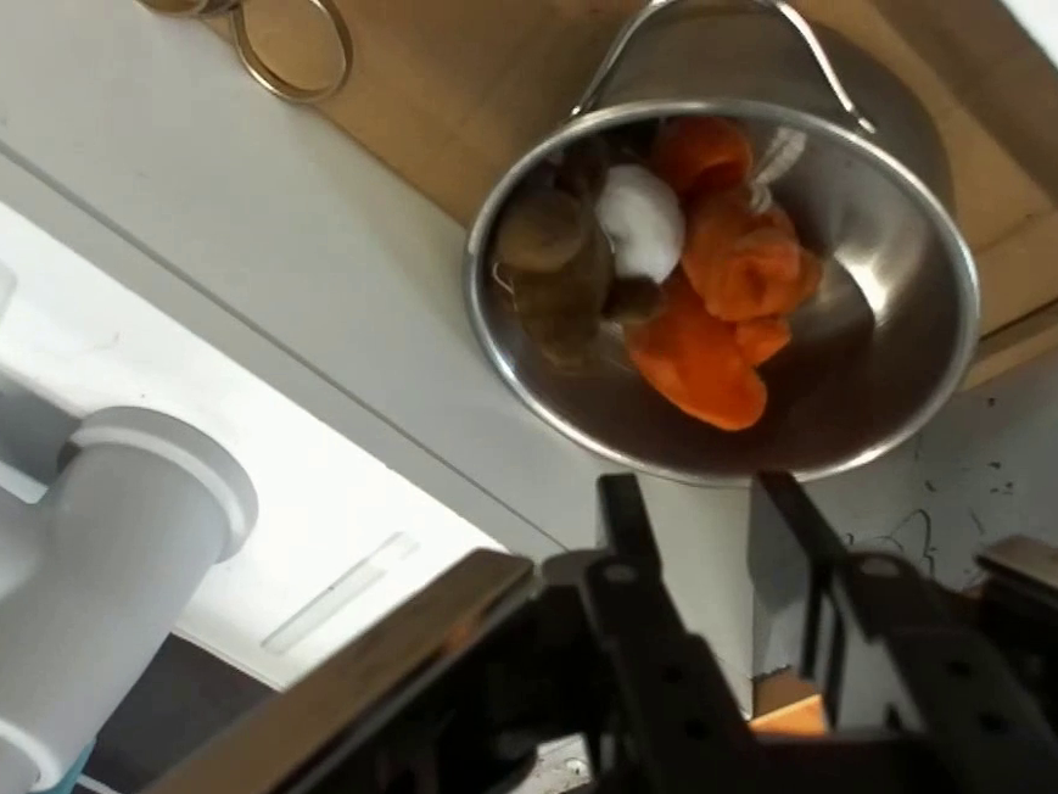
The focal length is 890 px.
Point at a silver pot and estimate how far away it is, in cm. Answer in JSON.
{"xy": [710, 56], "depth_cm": 18.8}
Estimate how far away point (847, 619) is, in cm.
11.1
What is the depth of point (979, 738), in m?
0.09
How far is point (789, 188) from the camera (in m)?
0.22
